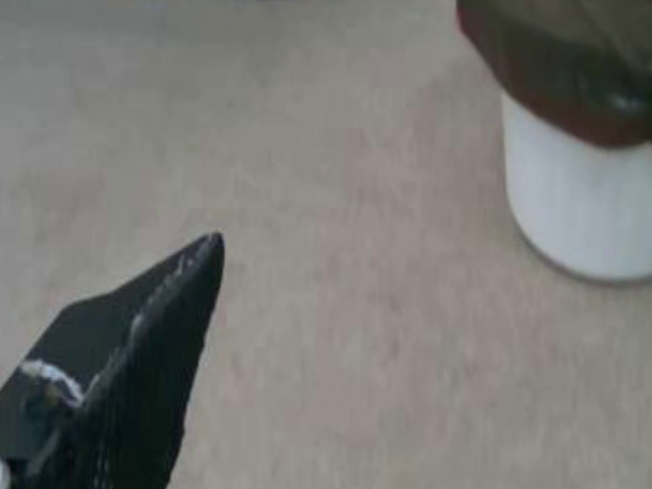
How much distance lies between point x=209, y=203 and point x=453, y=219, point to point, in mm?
274 millimetres
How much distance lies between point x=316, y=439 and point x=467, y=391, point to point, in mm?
127 millimetres
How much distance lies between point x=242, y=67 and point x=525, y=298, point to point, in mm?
498 millimetres
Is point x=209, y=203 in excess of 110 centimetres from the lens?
nope
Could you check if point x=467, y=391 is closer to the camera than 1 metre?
yep
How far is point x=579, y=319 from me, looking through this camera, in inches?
20.2 inches
